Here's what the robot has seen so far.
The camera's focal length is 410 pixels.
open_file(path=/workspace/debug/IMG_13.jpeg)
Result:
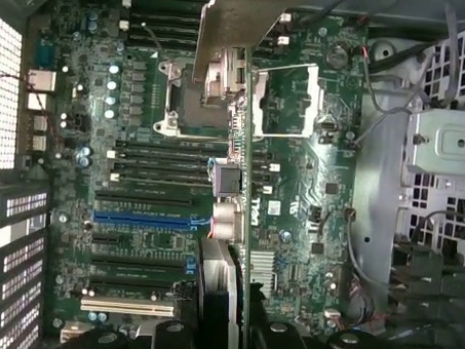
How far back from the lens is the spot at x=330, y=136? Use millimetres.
385
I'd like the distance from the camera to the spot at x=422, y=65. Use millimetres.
415
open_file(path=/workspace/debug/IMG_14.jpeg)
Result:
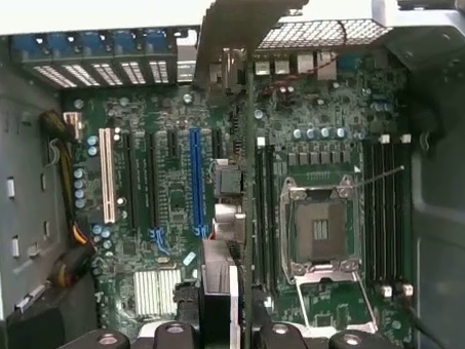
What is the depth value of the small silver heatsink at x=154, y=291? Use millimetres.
372
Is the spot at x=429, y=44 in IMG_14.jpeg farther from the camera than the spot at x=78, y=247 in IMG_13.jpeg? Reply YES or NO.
NO
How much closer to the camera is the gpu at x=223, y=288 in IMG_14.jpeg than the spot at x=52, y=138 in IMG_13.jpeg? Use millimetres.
233
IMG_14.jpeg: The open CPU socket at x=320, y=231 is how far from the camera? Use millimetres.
393
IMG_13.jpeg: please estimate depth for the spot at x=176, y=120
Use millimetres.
370
